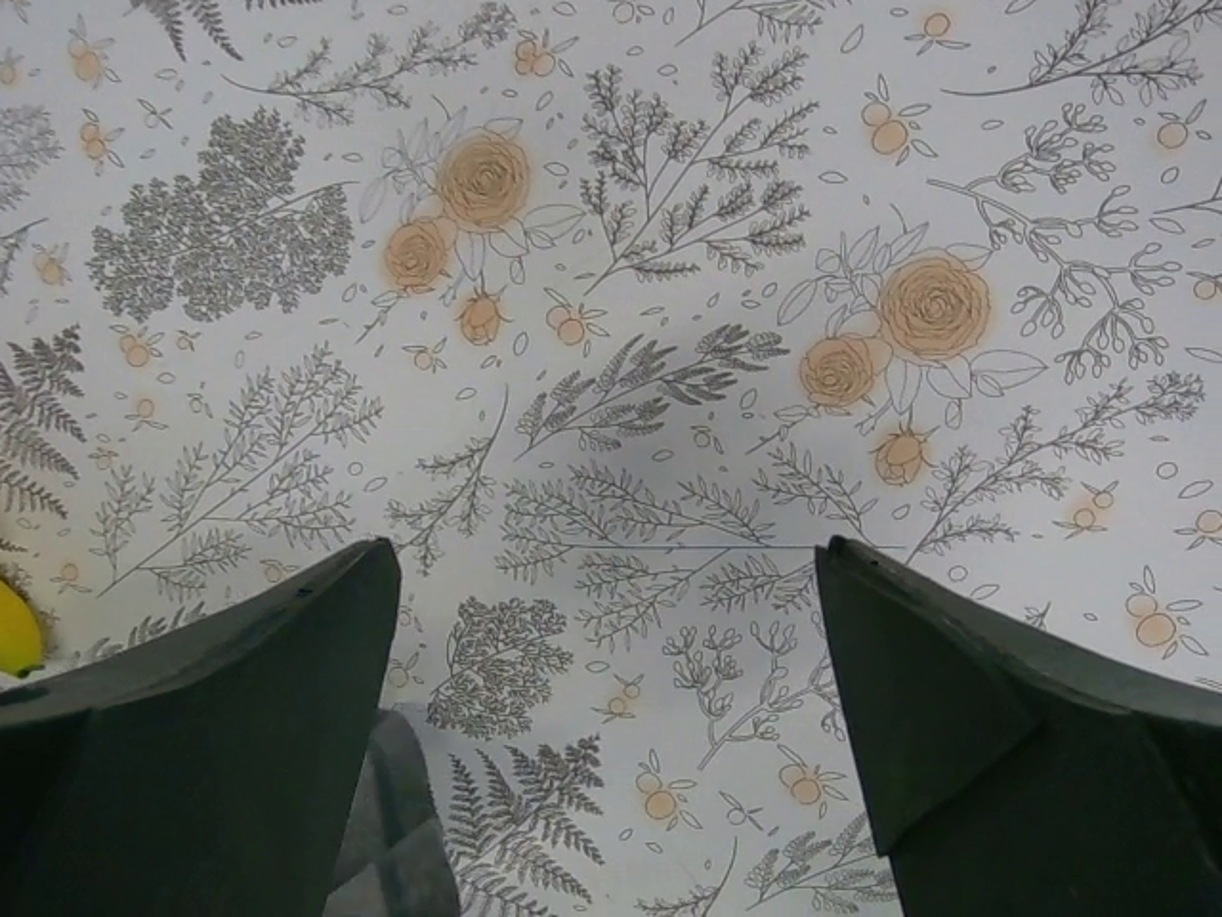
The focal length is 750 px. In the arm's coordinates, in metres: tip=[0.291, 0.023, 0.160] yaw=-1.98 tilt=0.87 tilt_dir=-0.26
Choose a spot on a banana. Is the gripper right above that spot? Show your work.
Banana: at (20, 625)
Spot straight below the gripper: (679, 504)
Gap right in the picture ≈ -0.301 m
Gap up in the picture ≈ -0.057 m
Picture right, in the arm's axes = (cos(yaw), sin(yaw)) = (cos(-1.98), sin(-1.98)) = (-0.398, -0.917)
Picture up, in the arm's axes = (-sin(yaw), cos(yaw)) = (0.917, -0.398)
Move = gap right × picture right + gap up × picture up = -0.301 × (-0.398, -0.917) + (-0.057) × (0.917, -0.398) = (0.068, 0.299) m
Goal = tip + move = (0.291, 0.023) + (0.068, 0.299) = (0.359, 0.322) m
Length of the move = √(0.068² + 0.299²) = 0.307 m
Lined up (within 0.02 m)? 0.307 ≥ 0.02, so no
